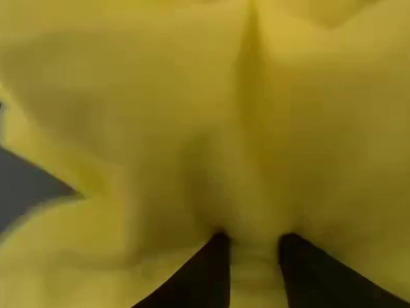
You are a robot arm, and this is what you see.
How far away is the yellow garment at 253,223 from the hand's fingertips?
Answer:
7 mm.
